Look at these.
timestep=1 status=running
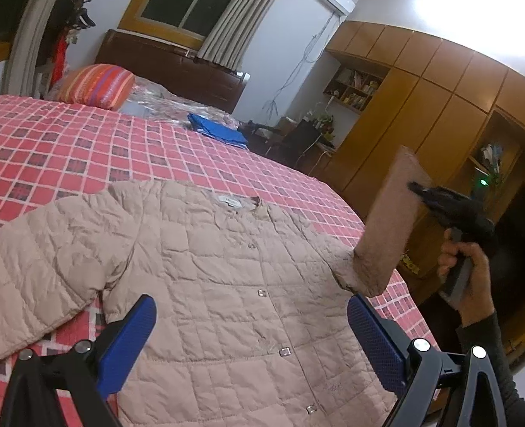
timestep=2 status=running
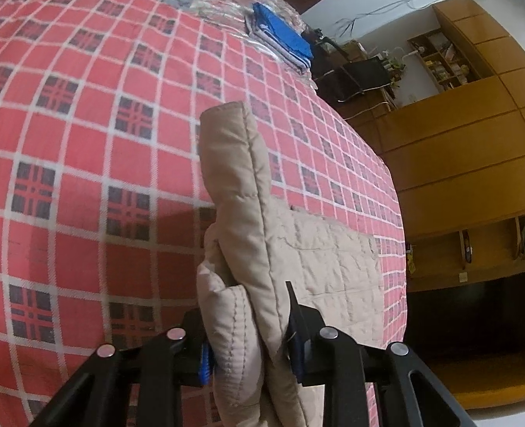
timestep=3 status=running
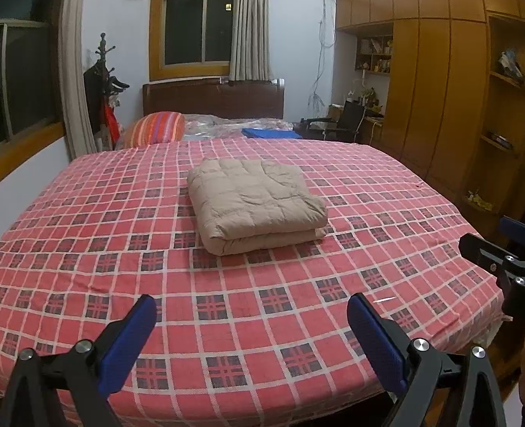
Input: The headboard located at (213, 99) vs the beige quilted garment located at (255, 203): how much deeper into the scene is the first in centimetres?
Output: It's 231 cm deeper.
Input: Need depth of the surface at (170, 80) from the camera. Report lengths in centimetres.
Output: About 255 cm from the camera.
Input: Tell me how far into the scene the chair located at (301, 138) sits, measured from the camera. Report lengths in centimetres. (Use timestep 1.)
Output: The depth is 248 cm.
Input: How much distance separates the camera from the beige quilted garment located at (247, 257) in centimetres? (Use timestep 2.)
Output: That's 9 cm.
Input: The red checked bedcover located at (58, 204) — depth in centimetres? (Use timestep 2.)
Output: Looks like 14 cm.
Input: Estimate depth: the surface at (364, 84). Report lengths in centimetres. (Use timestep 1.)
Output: 241 cm, roughly.
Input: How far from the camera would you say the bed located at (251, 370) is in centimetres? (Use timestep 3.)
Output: About 25 cm.
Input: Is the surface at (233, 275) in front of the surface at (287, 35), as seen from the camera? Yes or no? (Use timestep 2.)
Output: yes
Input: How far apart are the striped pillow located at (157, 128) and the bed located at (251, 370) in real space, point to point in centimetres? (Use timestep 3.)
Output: About 176 cm apart.
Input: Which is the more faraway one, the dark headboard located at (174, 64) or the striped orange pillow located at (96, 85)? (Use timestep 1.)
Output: The farther one is the dark headboard.
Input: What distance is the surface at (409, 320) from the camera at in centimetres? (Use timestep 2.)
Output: The surface at (409, 320) sits about 187 cm away.
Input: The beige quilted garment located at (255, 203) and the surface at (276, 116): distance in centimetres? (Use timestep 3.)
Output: Somewhere around 282 cm.
